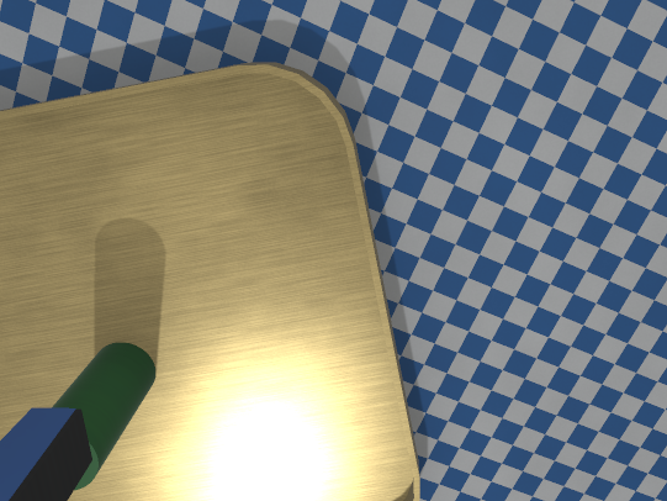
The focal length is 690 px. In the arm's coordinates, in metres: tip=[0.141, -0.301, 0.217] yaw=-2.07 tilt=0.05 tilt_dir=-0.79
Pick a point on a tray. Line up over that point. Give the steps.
Tray: at (222, 315)
Where the gripper would land: (385, 183)
Offset right in the picture ≈ -0.070 m
Offset up in the picture ≈ -0.056 m
Picture right, in the arm's axes = (cos(yaw), sin(yaw)) = (cos(-2.07), sin(-2.07)) = (-0.479, -0.878)
Picture up, in the arm's axes = (-sin(yaw), cos(yaw)) = (0.878, -0.479)
Move = offset right · picture right + offset up · picture up = -0.070 · (-0.479, -0.878) + (-0.056) · (0.878, -0.479) = (-0.016, 0.088) m
New position = tip + move = (0.141, -0.301) + (-0.016, 0.088) = (0.125, -0.213) m
Length of the move = √((-0.016)² + 0.088²) = 0.089 m
Lined up before the move (within 0.02 m)? 0.089 ≥ 0.02, so no
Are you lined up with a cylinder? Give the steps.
Cylinder: at (109, 397)
Where the gripper would land: (385, 183)
Offset right in the picture ≈ -0.105 m
Offset up in the picture ≈ -0.072 m
Picture right, in the arm's axes = (cos(yaw), sin(yaw)) = (cos(-2.07), sin(-2.07)) = (-0.479, -0.878)
Picture up, in the arm's axes = (-sin(yaw), cos(yaw)) = (0.878, -0.479)
Move = offset right · picture right + offset up · picture up = -0.105 · (-0.479, -0.878) + (-0.072) · (0.878, -0.479) = (-0.013, 0.127) m
New position = tip + move = (0.141, -0.301) + (-0.013, 0.127) = (0.128, -0.174) m
Length of the move = √((-0.013)² + 0.127²) = 0.128 m
Lined up (within 0.02 m)? 0.128 ≥ 0.02, so no
